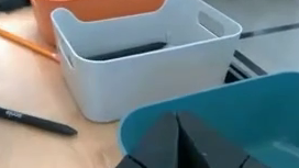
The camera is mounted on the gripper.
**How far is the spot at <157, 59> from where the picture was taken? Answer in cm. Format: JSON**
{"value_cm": 33.0}

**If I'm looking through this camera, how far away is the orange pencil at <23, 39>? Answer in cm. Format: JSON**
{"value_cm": 50.2}

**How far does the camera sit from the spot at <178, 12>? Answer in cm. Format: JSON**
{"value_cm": 46.8}

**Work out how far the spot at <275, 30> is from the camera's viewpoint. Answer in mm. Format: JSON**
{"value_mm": 2515}

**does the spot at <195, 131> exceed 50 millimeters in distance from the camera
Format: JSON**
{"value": true}

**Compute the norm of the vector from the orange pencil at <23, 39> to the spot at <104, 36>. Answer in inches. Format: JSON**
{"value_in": 5.4}

